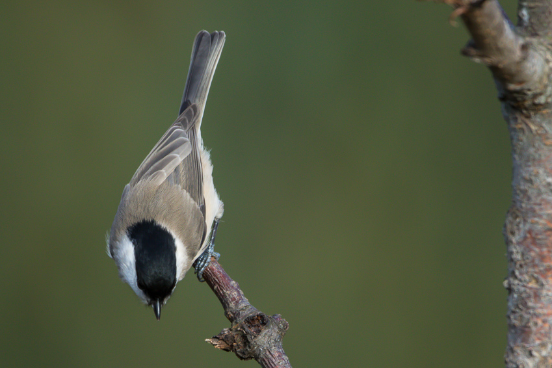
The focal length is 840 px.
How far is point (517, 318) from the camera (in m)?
0.150
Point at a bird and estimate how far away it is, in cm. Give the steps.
Pixel: (172, 196)
Edges: (146, 304), (212, 32)
Size in pixels = sqrt((212 - 146)^2 + (304 - 32)^2) = 280 px
Real size ≈ 9.0 cm
Distance = focal length * real size / size in pixels = 840 * 9.0 / 280 = 27.0 cm
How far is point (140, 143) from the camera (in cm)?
33.2
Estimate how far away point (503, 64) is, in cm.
13.9
